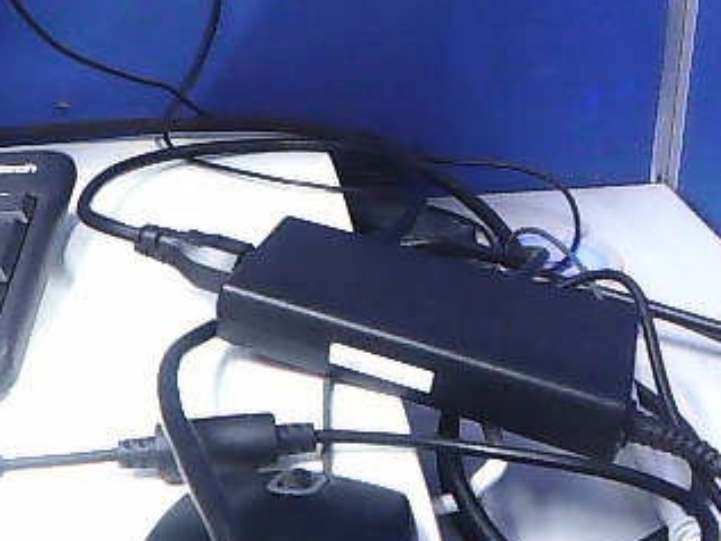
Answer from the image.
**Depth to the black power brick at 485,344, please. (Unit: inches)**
Roughly 13.1 in

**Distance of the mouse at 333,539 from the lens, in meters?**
Roughly 0.230 m

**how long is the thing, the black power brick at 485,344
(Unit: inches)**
Roughly 5.2 in

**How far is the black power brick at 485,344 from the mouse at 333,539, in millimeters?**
Roughly 121 mm

